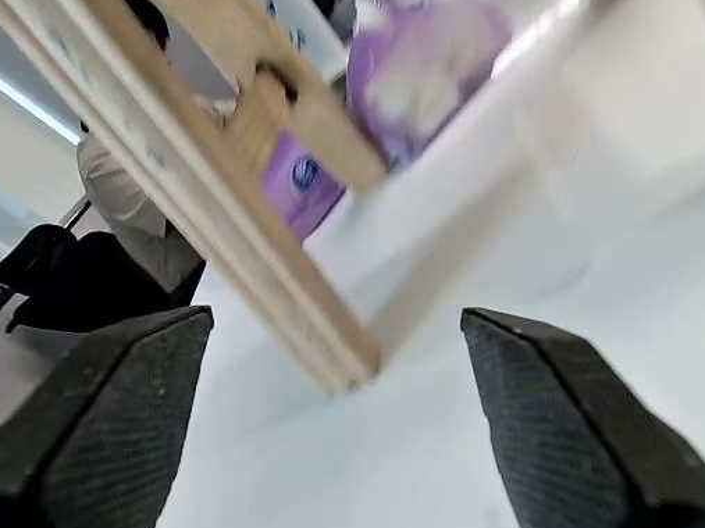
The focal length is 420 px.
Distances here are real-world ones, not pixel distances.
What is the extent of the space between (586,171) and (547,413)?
0.520 feet

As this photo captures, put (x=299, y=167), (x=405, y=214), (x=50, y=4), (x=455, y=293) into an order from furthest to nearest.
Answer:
1. (x=299, y=167)
2. (x=405, y=214)
3. (x=455, y=293)
4. (x=50, y=4)

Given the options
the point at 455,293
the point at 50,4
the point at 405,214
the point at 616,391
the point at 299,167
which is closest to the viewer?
the point at 616,391

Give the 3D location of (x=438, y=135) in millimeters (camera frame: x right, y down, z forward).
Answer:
(62, -92, 313)

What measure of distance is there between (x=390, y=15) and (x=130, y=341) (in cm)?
29.9

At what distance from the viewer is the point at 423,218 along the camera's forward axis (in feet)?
0.864

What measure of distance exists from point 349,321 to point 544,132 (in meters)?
0.142

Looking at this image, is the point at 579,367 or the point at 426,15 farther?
the point at 426,15

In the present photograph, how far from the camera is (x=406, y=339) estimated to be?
0.678ft

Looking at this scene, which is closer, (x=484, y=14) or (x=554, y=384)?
(x=554, y=384)

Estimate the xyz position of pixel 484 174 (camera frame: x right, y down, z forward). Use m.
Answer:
(0.074, -0.050, 0.246)

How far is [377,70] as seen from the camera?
0.955 ft

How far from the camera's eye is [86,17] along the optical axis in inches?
5.61

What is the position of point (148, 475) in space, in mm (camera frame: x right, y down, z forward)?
(-35, 36, 69)

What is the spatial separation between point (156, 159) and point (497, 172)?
0.173 metres

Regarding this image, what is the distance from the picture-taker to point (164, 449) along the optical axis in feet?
0.247

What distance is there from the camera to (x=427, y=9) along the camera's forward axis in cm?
28.6

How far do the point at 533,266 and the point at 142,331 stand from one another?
0.516 ft

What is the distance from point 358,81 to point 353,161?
2.13 inches

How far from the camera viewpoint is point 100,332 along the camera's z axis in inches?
2.78

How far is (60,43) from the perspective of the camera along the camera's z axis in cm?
14.9

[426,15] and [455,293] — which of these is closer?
[455,293]

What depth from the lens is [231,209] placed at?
6.55 inches
